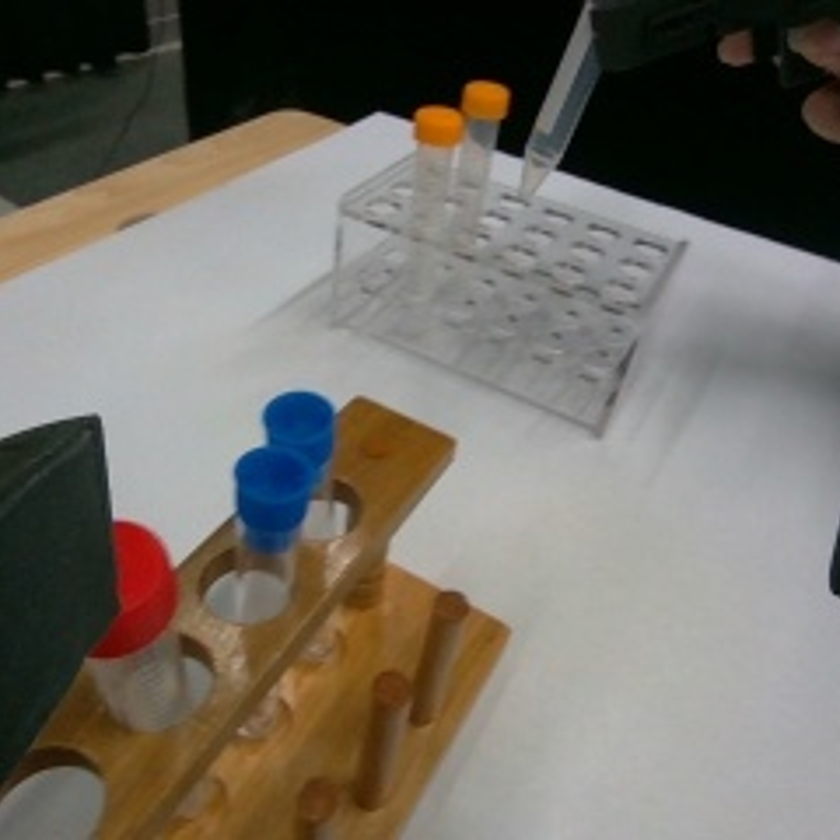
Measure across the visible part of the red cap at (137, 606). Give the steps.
True size ≈ 1.9 cm
Edges: (130, 651), (150, 534)
Size in pixels = sqrt((150 - 130)^2 + (651 - 534)^2) = 119 px
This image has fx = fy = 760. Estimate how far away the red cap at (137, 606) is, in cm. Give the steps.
Distance = focal length * true size / size in pixels = 760 * 1.9 / 119 = 12.1 cm
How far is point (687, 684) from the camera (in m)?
0.267
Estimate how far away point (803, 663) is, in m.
0.279
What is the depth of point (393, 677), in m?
0.178
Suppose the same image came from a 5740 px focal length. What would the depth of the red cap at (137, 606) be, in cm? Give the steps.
Distance = focal length * true size / size in pixels = 5740 * 1.9 / 119 = 91.6 cm
